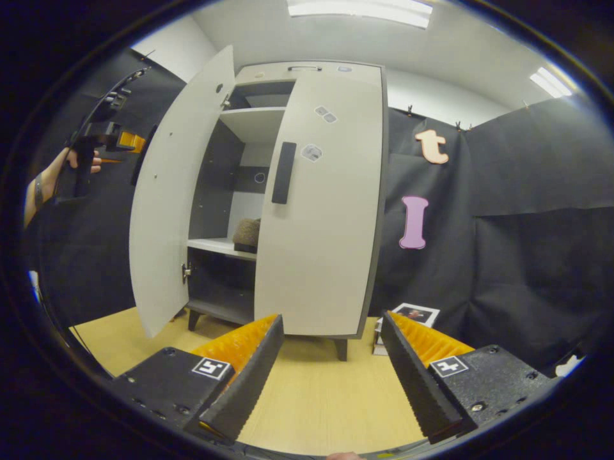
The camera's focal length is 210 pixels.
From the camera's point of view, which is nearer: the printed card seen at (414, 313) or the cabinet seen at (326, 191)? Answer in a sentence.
That would be the cabinet.
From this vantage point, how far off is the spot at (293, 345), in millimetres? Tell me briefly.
Approximately 518 mm.
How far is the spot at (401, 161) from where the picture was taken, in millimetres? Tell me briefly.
Roughly 981 mm from the viewpoint.
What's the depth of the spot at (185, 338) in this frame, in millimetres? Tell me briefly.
Roughly 442 mm.
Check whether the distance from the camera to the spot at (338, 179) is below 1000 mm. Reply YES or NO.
YES
